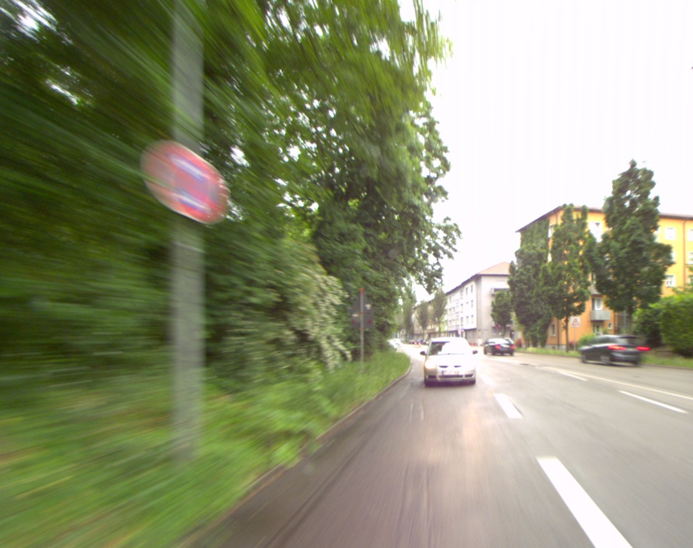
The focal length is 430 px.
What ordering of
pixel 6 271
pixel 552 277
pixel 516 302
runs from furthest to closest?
pixel 516 302
pixel 552 277
pixel 6 271

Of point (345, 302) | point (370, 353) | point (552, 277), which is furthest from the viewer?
point (552, 277)

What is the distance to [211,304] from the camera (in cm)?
838

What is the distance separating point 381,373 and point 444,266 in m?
11.7

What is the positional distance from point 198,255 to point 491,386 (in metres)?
9.24

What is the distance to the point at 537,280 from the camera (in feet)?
136

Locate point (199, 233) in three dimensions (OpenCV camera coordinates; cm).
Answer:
(-125, -33, 451)

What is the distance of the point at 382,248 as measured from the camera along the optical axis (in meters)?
24.2

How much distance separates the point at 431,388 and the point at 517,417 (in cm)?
578

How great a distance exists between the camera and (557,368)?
695 inches

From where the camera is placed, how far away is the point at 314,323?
1081 centimetres

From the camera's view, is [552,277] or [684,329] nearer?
[684,329]

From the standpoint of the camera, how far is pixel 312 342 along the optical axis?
1196 cm

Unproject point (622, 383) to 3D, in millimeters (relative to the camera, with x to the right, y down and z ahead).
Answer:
(8660, 3320, 11788)

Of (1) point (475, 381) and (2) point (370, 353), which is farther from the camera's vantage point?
(2) point (370, 353)

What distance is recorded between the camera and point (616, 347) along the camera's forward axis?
58.1 feet

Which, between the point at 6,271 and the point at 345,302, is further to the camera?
the point at 345,302

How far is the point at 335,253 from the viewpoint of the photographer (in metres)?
15.3

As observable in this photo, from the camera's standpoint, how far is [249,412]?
26.0 ft

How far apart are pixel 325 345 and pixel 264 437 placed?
21.5ft

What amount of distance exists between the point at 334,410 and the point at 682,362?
18371 mm

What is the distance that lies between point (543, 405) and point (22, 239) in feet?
28.9

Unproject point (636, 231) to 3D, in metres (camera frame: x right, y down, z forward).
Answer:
(15.57, -2.56, 21.09)
